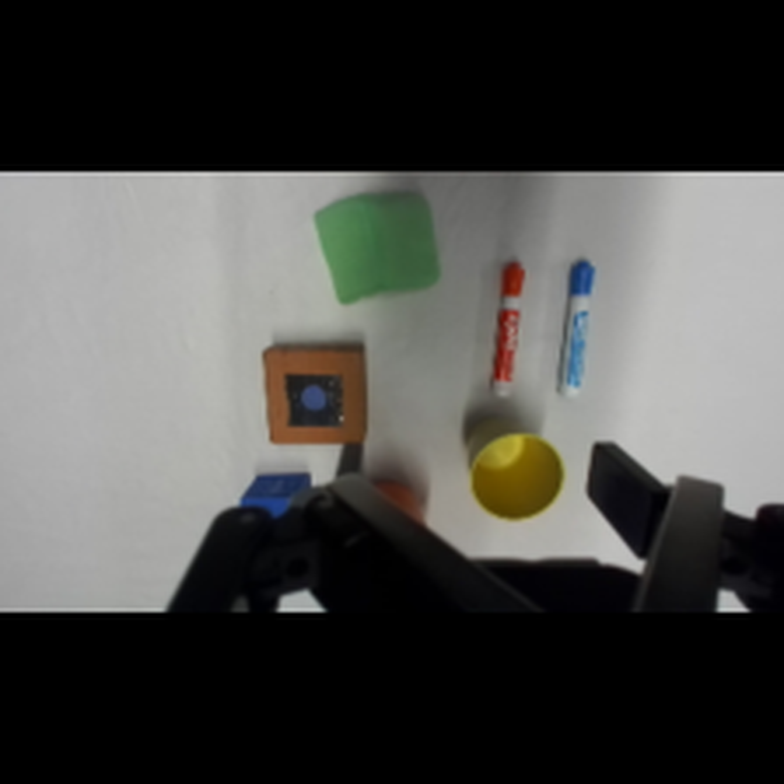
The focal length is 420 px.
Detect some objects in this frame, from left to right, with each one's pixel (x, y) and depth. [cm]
1. blue block: [274, 495]; 41.0 cm
2. brown square box: [348, 362]; 38.2 cm
3. green cloth: [369, 243]; 37.4 cm
4. red marker: [512, 274]; 39.2 cm
5. yellow cup: [516, 477]; 42.3 cm
6. blue marker: [582, 274]; 39.2 cm

